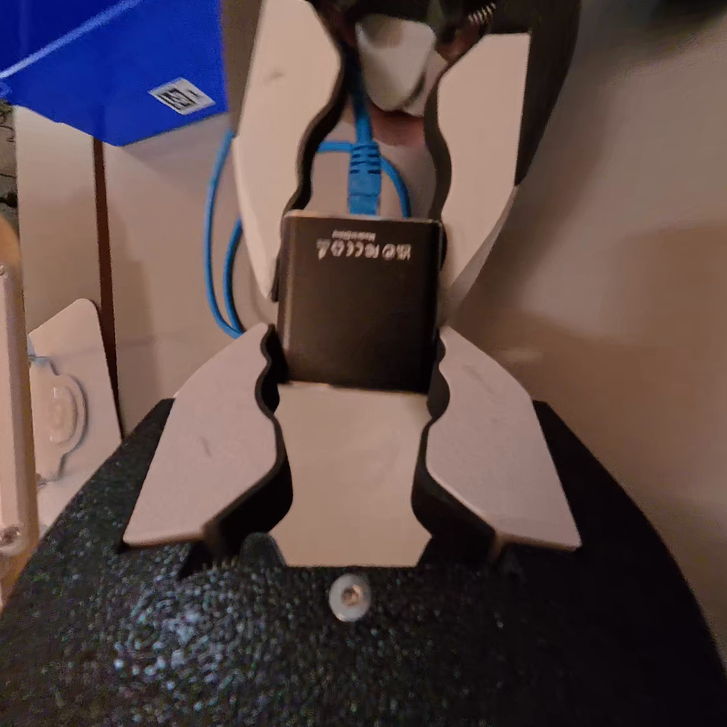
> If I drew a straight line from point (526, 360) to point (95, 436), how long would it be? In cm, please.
41.2
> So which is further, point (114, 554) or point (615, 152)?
point (615, 152)
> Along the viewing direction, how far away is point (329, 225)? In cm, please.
11.1
